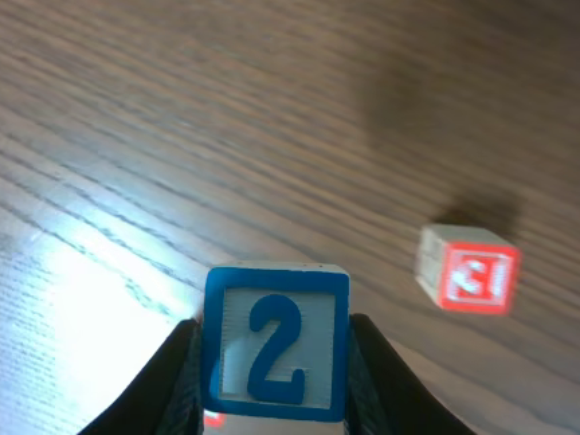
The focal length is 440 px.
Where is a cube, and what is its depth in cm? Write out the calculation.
Position in the image: (277, 306)
Edge pixels: (202, 338), (346, 343)
Size in the image = √((346 - 202)² + (343 - 338)²) = 144 px
True size ≈ 2.8 cm
Distance = focal length · true size / size in the image = 440 · 2.8 / 144 = 8.6 cm
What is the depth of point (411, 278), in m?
0.214
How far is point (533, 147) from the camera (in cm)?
20.0
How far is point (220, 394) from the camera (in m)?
0.084
